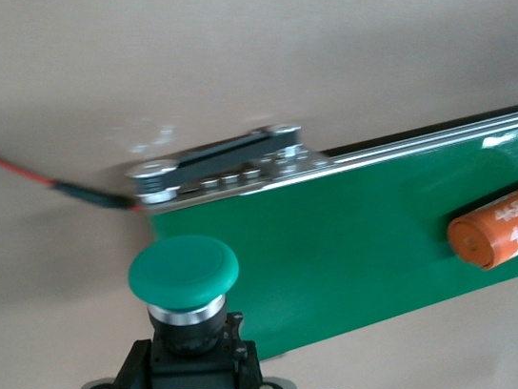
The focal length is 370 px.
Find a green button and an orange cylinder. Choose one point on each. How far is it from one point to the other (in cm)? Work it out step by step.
Green button: pixel (187, 270), depth ≈ 12.5 cm
Orange cylinder: pixel (485, 235), depth ≈ 26.4 cm
Offset in the image plane ≈ 20.4 cm
Depth offset = 26.4 - 12.5 = 13.9 cm
Distance = √(offset in the image plane² + depth offset²) = √(20.4² + 13.9²) = 24.7 cm
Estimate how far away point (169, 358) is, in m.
0.14
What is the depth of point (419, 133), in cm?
33.6
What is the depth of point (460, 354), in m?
0.49
